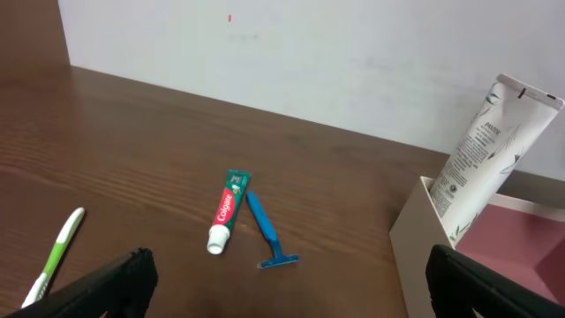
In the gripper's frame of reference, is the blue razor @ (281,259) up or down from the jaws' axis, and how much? down 14.8 cm
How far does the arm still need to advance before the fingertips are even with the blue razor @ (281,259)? 14.8 cm
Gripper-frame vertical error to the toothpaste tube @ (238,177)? down 11.9 cm
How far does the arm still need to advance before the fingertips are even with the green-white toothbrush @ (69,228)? 14.6 cm
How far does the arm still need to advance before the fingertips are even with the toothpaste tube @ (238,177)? 26.7 cm
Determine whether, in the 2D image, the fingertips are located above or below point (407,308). above
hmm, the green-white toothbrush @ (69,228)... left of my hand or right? left
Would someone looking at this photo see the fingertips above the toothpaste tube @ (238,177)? no
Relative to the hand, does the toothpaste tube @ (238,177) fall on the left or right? left
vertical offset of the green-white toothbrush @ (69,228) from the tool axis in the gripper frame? down 10.8 cm
